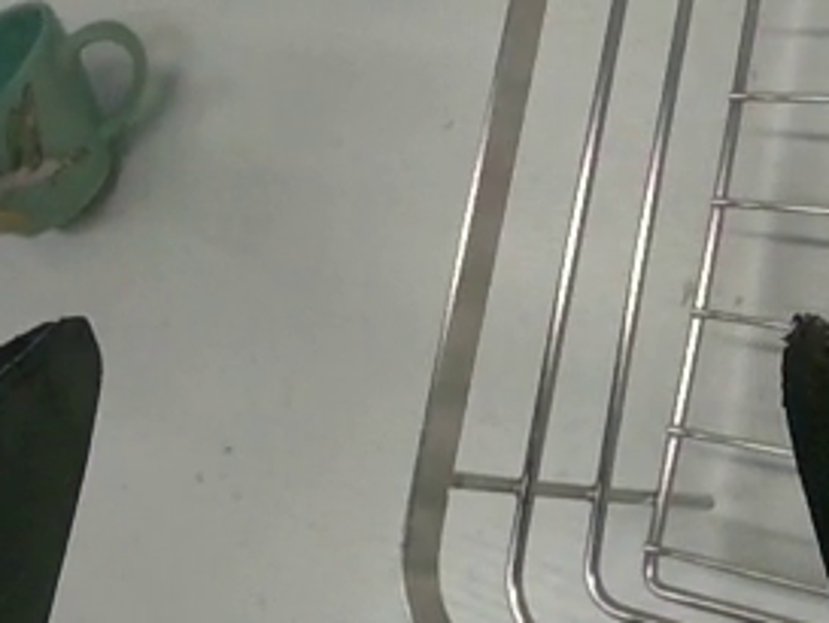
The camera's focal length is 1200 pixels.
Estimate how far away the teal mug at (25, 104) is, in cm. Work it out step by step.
True size ≈ 8.4 cm
Edge pixels: (25, 4), (25, 232)
Size in the image = 232 - 4 = 228 px
Distance from the camera = focal length × true size / size in the image = 1200 × 8.4 / 228 = 44.2 cm
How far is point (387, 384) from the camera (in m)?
0.382
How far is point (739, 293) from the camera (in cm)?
32.9
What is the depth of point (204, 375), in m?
0.423
